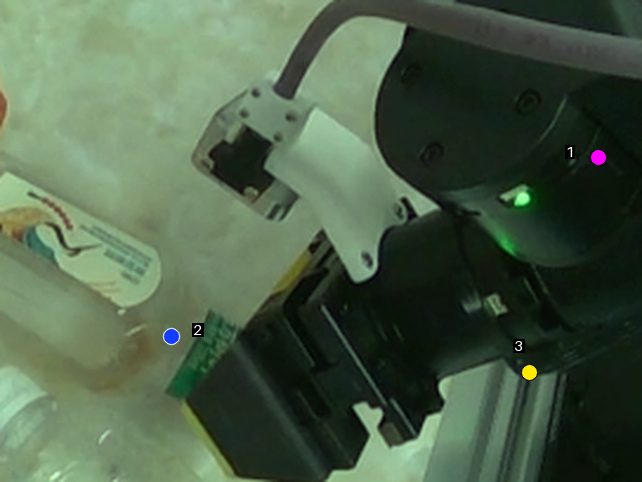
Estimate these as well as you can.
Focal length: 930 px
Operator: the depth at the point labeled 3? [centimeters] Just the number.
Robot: 31.8
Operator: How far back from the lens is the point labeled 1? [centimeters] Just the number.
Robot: 23.1
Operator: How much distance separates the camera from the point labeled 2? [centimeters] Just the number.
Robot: 42.6
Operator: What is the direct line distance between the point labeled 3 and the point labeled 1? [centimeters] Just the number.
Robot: 10.8
